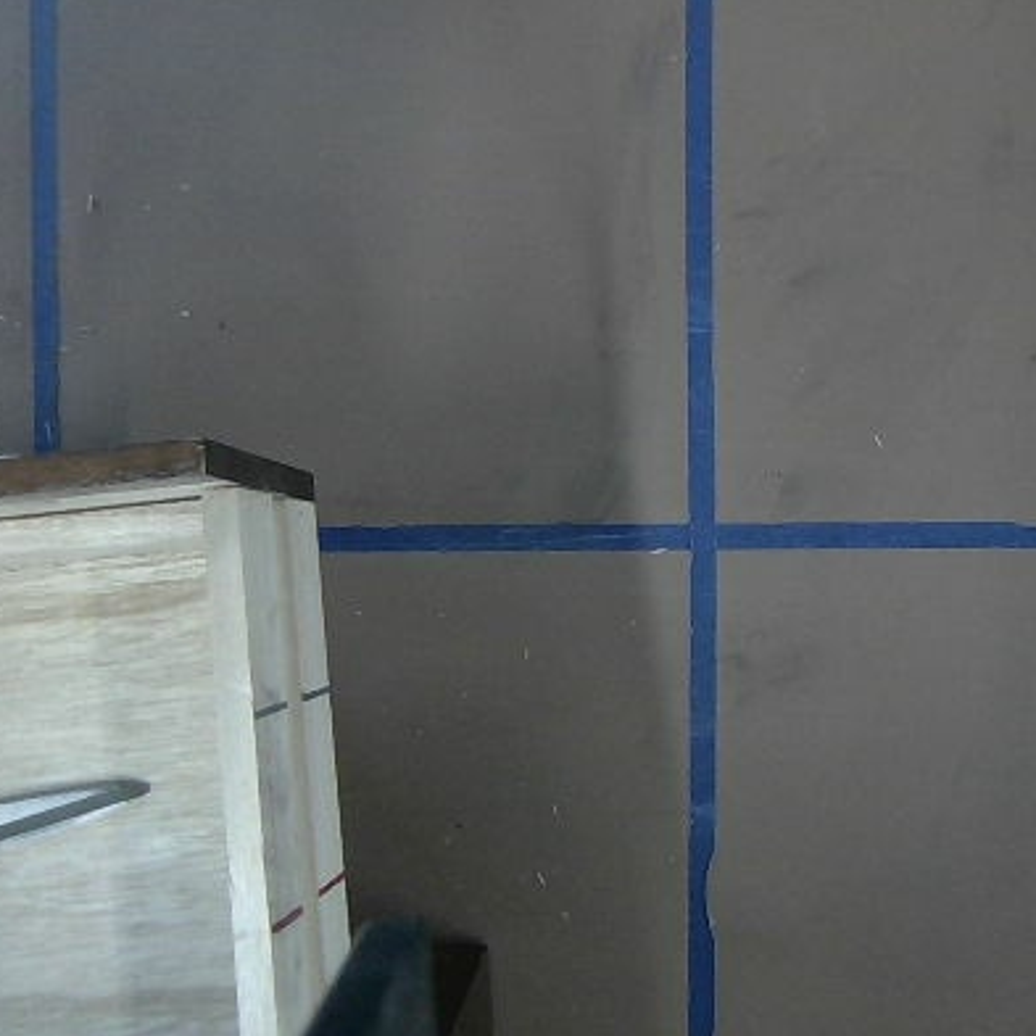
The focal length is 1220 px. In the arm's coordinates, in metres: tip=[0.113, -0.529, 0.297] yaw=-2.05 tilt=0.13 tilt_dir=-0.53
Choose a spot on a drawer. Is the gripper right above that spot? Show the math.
Drawer: pixel (96, 731)
Spot straight below the gripper: (739, 673)
Offset right in the image ≈ -0.184 m
Offset up in the image ≈ 0.000 m
Image right, in the arm's axes = (cos(yaw), sin(yaw)) = (cos(-2.05), sin(-2.05)) = (-0.461, -0.887)
Image up, in the arm's axes = (-sin(yaw), cos(yaw)) = (0.887, -0.461)
Move = offset right · image right + offset up · image up = -0.184 · (-0.461, -0.887) + 0.000 · (0.887, -0.461) = (0.085, 0.163) m
Target = tip + move = (0.113, -0.529) + (0.085, 0.163) = (0.198, -0.366) m
Length of the move = √(0.085² + 0.163²) = 0.184 m
Lined up (within 0.02 m)? 0.184 ≥ 0.02, so no
